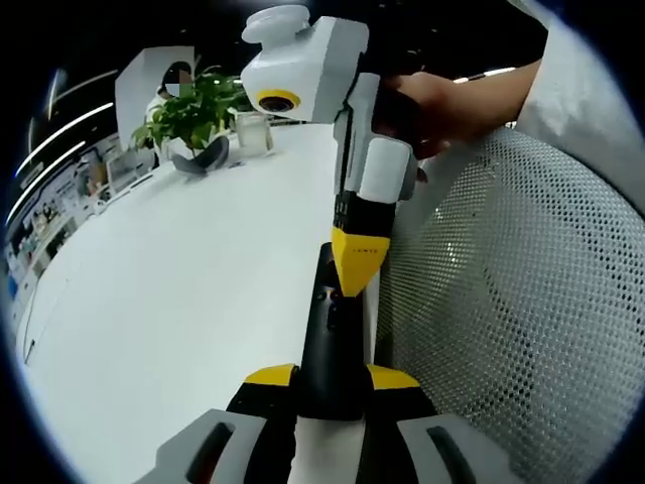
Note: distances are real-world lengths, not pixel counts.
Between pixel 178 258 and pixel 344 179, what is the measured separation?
0.222 metres

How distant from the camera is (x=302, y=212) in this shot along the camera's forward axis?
282 millimetres

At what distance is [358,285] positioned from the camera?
12.8cm

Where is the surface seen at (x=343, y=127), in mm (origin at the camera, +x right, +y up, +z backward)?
(6, 87, -123)

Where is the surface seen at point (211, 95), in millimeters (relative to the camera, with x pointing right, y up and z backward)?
(-327, 437, -370)

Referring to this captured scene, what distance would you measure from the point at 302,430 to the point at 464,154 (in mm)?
221

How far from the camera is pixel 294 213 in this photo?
0.281 meters

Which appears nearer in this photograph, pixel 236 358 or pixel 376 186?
pixel 376 186

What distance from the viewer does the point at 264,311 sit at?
165 millimetres

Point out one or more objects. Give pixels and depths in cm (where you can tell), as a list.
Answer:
- black remote control (333,337): 12.4 cm
- potted plant (192,121): 40.2 cm
- glass jar (253,131)
- white mesh office chair (504,293)
- broad white table (171,293): 17.3 cm

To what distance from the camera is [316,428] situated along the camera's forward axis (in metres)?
0.099

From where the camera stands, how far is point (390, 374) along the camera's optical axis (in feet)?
0.294

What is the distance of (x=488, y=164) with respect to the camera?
0.346ft

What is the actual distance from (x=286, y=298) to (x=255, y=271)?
0.049m

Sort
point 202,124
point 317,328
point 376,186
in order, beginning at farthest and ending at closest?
1. point 202,124
2. point 317,328
3. point 376,186

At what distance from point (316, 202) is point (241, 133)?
0.381 metres

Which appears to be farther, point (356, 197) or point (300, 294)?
point (300, 294)

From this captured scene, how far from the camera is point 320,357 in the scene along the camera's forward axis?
0.116m
